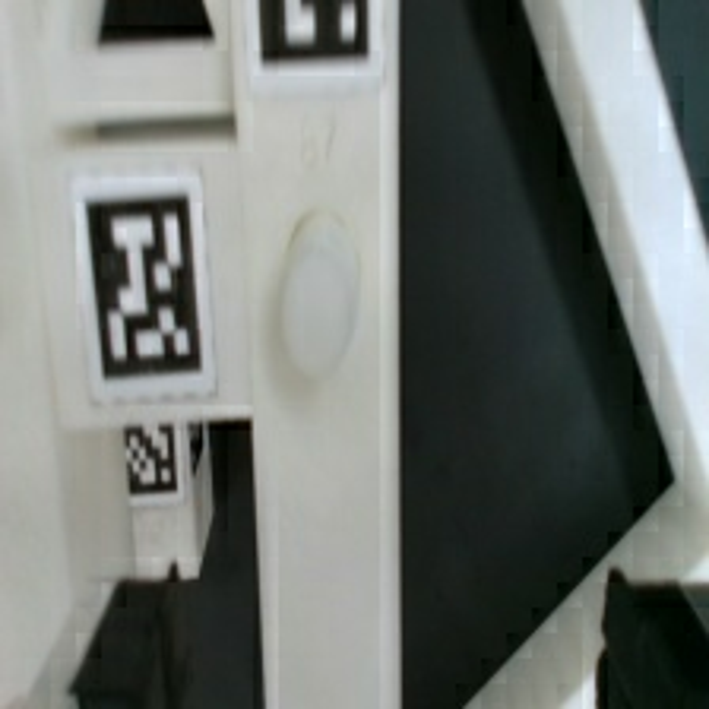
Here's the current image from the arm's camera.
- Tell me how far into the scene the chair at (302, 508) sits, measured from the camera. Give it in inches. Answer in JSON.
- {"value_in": 4}
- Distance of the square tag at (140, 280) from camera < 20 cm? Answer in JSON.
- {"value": true}
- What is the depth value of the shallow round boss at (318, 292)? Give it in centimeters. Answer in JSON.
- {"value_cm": 8}
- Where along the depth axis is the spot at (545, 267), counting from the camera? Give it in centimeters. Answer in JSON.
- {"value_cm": 20}
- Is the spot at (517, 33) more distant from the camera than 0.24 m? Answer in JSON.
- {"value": false}
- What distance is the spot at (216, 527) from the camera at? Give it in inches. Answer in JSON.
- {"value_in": 8}
